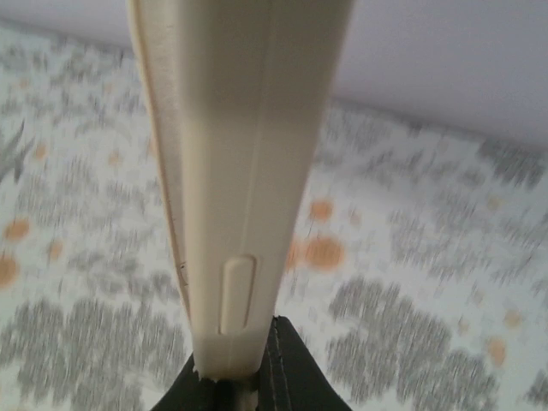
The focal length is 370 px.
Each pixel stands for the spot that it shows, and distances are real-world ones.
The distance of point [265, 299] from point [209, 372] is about 2 centimeters.
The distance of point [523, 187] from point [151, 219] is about 32 centimeters.
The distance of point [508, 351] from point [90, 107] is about 43 centimeters.
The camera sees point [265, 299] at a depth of 6 centimeters.
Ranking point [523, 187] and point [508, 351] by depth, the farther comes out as point [523, 187].
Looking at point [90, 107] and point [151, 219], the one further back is point [90, 107].
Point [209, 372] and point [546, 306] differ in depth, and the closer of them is point [209, 372].
